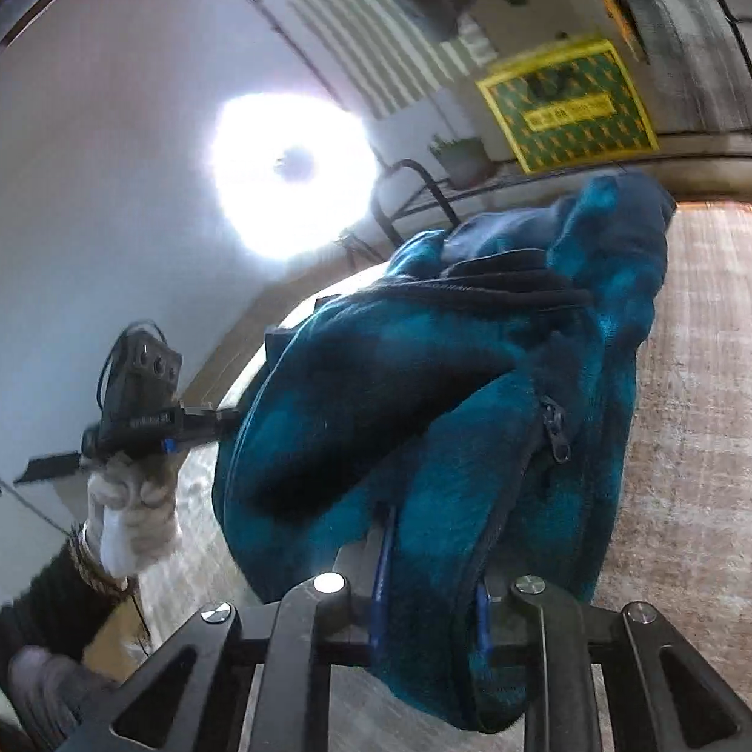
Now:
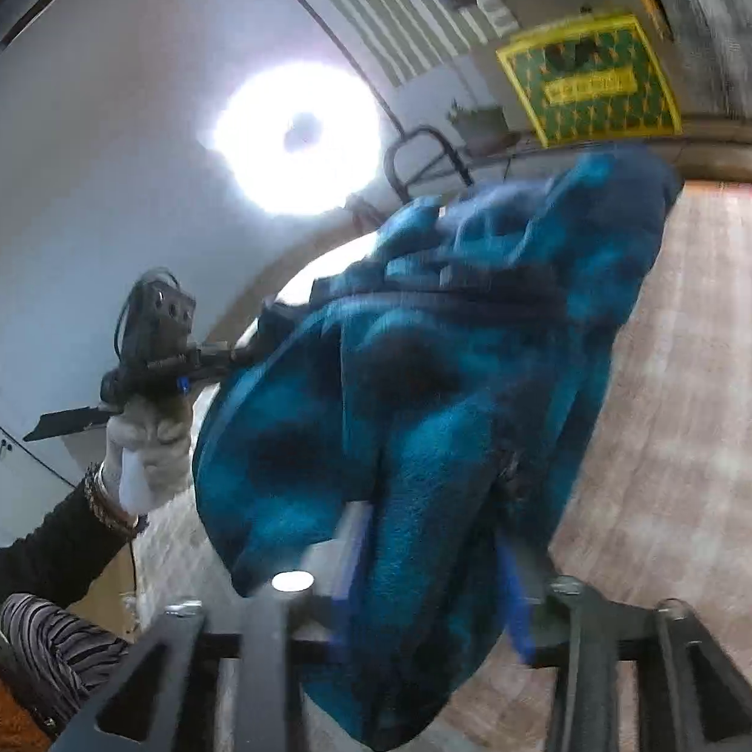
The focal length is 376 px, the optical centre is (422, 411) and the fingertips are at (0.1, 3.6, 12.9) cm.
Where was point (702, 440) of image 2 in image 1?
[728, 434]
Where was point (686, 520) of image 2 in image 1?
[726, 505]
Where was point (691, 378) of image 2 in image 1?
[710, 381]
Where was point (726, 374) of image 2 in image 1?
[739, 374]
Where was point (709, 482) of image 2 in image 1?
[740, 468]
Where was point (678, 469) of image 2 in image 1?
[712, 462]
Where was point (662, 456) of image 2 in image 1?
[696, 452]
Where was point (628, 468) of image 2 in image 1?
[669, 466]
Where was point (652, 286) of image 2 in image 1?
[664, 304]
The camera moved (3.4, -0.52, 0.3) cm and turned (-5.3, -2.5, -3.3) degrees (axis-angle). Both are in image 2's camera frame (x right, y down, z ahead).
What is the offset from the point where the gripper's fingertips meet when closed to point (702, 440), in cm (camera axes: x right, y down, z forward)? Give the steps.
In image 1: (728, 434)
Lens distortion: too large to triangulate
Depth by eye ≈ 12.9 cm
Right of the camera ≈ 12.1 cm
Down from the camera ≈ 1.3 cm
Offset = (right, down, depth) - fingertips = (12.1, 1.3, 12.9) - (0.1, 3.6, 12.9) = (12.0, -2.3, 0.0) cm
Between the fingers? no
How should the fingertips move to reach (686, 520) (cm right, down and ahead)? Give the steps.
In image 1: (726, 505)
Lens distortion: too large to triangulate
Depth by eye ≈ 11.6 cm
Right of the camera ≈ 10.4 cm
Down from the camera ≈ 4.3 cm
Offset = (right, down, depth) - fingertips = (10.4, 4.3, 11.6) - (0.1, 3.6, 12.9) = (10.3, 0.7, -1.3) cm
Between the fingers? no
